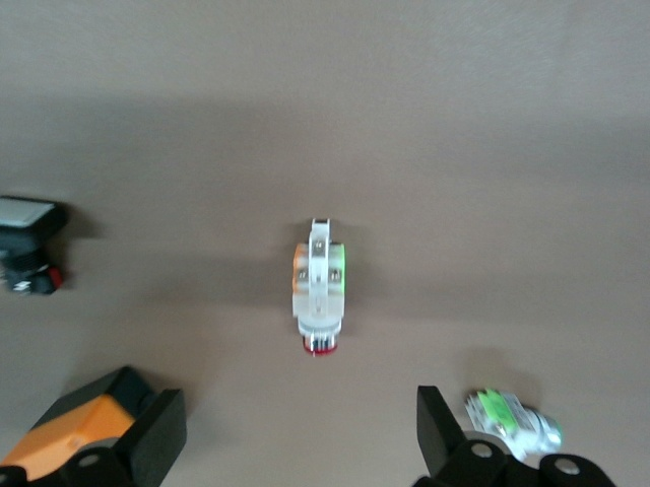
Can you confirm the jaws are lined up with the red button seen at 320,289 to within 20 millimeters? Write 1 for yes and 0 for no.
0

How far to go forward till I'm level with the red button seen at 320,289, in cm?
6.2

